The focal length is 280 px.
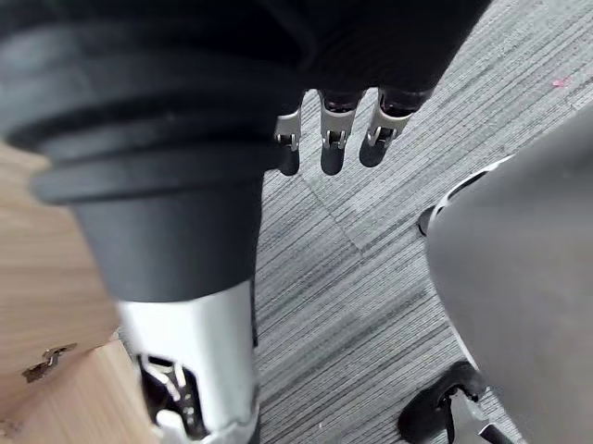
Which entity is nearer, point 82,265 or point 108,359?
point 82,265

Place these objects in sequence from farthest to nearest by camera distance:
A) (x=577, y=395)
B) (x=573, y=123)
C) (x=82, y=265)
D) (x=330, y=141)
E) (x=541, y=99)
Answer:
(x=541, y=99), (x=82, y=265), (x=330, y=141), (x=573, y=123), (x=577, y=395)

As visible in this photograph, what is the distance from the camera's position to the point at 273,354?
1.942ft

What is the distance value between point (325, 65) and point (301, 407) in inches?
25.44

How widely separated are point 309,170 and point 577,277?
52.6cm

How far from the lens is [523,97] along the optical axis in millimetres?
516

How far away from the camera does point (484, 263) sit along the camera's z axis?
0.134m

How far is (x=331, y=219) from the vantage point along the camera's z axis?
0.581 meters

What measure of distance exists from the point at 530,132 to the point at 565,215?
0.560 m

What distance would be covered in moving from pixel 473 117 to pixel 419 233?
0.245 meters

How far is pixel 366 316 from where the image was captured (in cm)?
55.3

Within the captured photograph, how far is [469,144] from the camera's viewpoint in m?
0.529

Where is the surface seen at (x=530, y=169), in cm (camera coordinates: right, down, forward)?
(10.9, -2.9, 12.3)

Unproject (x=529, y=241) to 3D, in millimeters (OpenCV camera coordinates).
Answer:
(101, 3, 115)

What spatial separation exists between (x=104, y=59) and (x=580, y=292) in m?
0.153

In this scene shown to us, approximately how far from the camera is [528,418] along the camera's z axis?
11.7 centimetres

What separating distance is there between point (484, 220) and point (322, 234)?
448 mm

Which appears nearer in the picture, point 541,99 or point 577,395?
point 577,395

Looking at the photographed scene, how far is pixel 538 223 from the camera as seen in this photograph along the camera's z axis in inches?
4.43

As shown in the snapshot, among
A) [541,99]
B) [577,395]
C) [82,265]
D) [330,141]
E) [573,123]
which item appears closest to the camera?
[577,395]

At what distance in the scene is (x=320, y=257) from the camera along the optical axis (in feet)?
1.911

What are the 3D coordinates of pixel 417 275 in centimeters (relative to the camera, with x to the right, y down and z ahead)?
(24.9, 8.0, 53.5)

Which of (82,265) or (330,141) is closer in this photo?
(330,141)
